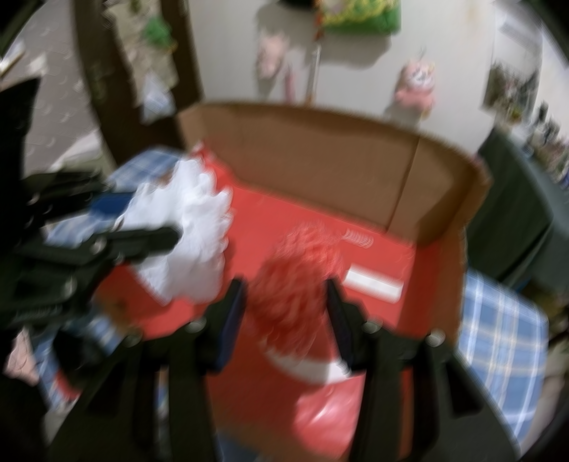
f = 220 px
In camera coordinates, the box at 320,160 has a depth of 245 mm.
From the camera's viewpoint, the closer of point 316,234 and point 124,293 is point 316,234.
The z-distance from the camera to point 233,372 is 161 mm.
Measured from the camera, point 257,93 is 1186 mm away.
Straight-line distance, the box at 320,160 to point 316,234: 146 mm.
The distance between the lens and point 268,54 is 867 mm.
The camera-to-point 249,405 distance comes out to 139 mm.
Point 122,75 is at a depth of 769 mm.
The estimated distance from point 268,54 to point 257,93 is 334 mm.
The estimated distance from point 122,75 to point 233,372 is 1451 mm.
